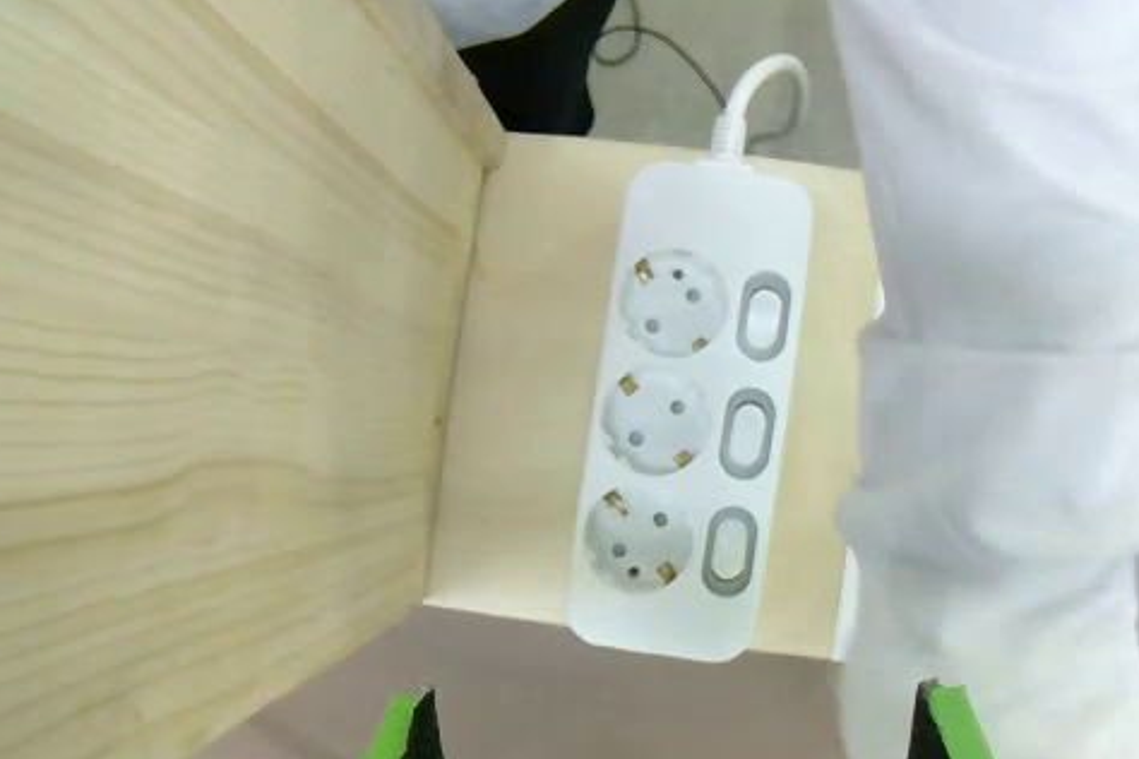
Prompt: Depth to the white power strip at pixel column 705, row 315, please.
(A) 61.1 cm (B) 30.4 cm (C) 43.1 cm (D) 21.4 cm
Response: B

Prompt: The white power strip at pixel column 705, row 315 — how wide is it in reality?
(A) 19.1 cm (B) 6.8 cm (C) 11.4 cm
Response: B

